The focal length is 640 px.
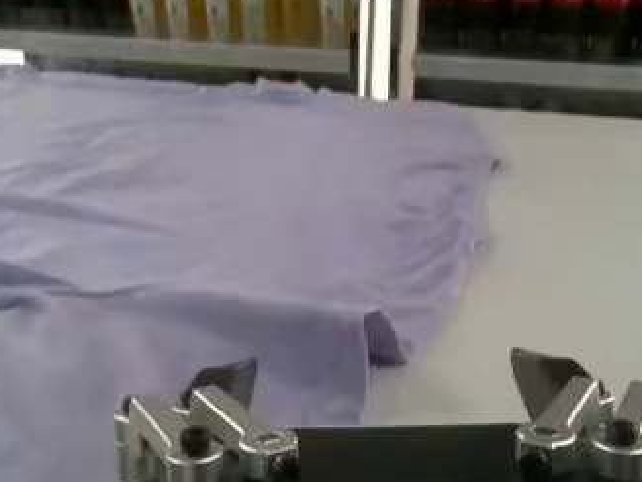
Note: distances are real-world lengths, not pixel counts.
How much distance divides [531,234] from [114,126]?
14.94 inches

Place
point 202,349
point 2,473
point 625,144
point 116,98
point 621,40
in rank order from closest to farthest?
point 2,473 → point 202,349 → point 625,144 → point 116,98 → point 621,40

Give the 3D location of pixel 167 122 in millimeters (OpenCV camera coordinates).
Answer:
(-137, -107, 589)

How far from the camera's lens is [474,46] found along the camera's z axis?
1.105 m

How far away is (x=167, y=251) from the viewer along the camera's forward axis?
0.404 m

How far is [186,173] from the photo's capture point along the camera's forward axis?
50.0 centimetres

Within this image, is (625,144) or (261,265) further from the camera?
(625,144)

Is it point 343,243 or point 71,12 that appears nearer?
point 343,243

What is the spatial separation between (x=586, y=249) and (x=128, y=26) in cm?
109.5

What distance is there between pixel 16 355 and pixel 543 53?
1.005 m

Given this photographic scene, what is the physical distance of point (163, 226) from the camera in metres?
0.428

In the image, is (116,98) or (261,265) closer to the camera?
(261,265)

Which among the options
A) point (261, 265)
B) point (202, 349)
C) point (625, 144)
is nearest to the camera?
point (202, 349)

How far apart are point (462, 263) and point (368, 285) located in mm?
58

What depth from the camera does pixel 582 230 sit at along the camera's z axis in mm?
413

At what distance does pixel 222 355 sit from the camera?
317 millimetres

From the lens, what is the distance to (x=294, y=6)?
1154 millimetres

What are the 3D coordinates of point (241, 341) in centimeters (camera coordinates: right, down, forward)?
(-3.8, 4.9, 32.0)

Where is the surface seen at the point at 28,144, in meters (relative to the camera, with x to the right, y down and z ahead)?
(-0.243, -0.081, 0.552)

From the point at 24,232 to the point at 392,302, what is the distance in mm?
240

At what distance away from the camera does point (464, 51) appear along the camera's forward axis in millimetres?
1100

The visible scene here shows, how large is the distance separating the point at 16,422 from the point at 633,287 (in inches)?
12.68

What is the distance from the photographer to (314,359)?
11.96 inches
